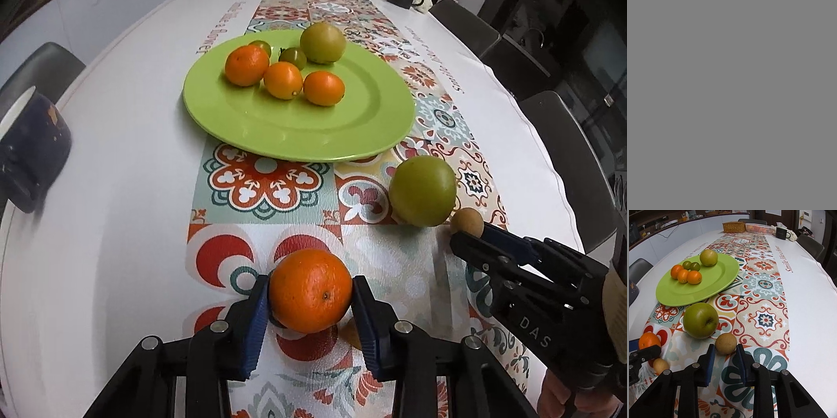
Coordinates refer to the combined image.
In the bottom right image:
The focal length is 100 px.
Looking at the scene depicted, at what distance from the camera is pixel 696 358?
0.123 metres

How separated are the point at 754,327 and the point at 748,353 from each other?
40mm

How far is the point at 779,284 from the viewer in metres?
0.202

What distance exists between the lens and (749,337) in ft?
0.454

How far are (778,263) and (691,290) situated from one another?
0.267 m

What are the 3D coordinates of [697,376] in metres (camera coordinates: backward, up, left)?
(-0.062, -0.048, 0.027)

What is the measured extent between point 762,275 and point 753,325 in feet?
0.446

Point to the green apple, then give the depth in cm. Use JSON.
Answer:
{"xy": [701, 320], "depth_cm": 11.1}

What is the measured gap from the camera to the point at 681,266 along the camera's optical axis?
208mm

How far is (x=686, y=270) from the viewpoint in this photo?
0.198 meters

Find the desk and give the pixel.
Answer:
(820,321)

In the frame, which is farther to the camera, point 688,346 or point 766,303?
point 766,303

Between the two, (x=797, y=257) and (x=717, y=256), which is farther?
(x=797, y=257)

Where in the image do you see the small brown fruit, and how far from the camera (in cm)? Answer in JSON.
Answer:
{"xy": [726, 343], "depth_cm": 11.1}

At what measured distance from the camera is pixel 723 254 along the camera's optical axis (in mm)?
254

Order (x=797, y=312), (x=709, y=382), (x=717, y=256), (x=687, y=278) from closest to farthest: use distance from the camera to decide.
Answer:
1. (x=709, y=382)
2. (x=797, y=312)
3. (x=687, y=278)
4. (x=717, y=256)

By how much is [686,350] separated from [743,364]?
0.095 metres

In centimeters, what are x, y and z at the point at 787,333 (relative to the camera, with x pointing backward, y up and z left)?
(-13.8, -3.0, -8.8)

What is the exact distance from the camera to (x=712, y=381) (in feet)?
0.347

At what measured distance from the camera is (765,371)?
0.065 metres
